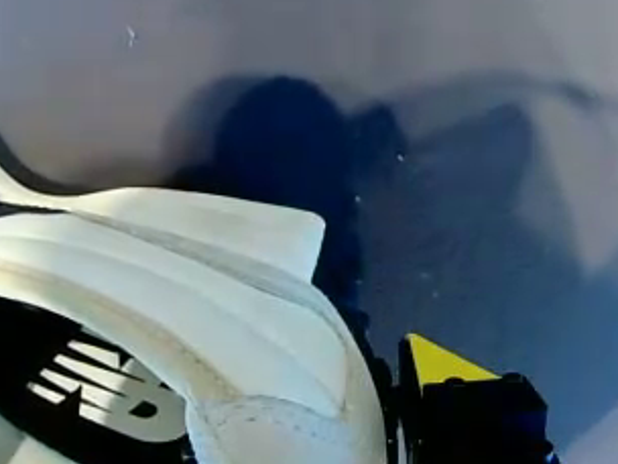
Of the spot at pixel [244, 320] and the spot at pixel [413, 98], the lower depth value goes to the spot at pixel [244, 320].
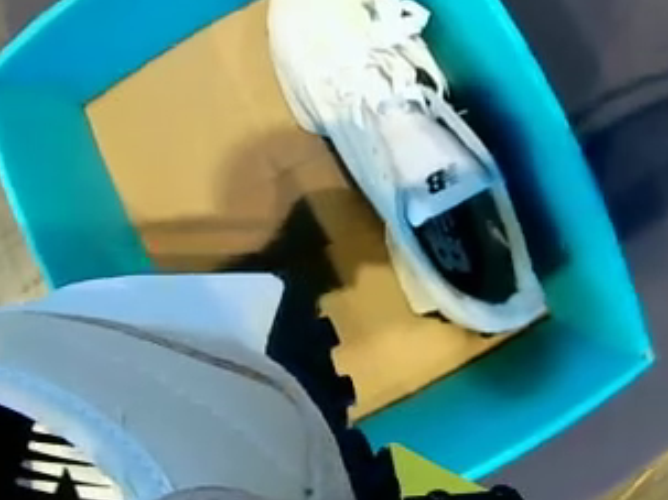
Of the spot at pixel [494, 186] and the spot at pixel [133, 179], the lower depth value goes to the spot at pixel [494, 186].
